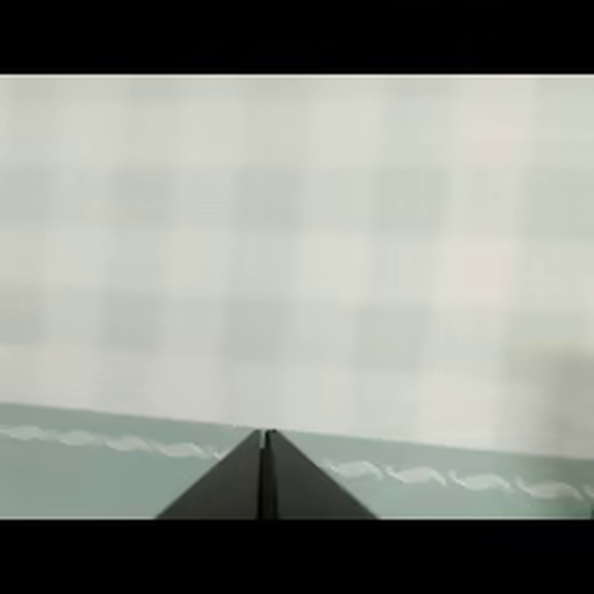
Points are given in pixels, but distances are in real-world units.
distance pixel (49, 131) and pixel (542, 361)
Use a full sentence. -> The actual distance between pixel (49, 131) and pixel (542, 361) is close to 13.1 inches.
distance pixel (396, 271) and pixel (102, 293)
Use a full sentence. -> The actual distance between pixel (396, 271) and pixel (102, 293) is close to 7.3 inches.
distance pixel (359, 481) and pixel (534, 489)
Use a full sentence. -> The actual distance between pixel (359, 481) and pixel (534, 489) is close to 3.8 inches.
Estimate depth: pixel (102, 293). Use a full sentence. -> The distance from the camera to pixel (102, 293) is 15.4 inches.
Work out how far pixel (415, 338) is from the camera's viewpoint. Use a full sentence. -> The distance from the camera to pixel (415, 338) is 13.9 inches.
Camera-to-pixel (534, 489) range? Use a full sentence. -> The estimated depth of pixel (534, 489) from the camera is 13.5 inches.
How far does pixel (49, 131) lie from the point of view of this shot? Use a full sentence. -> Pixel (49, 131) sits 15.6 inches from the camera.
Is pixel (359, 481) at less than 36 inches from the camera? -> Yes.
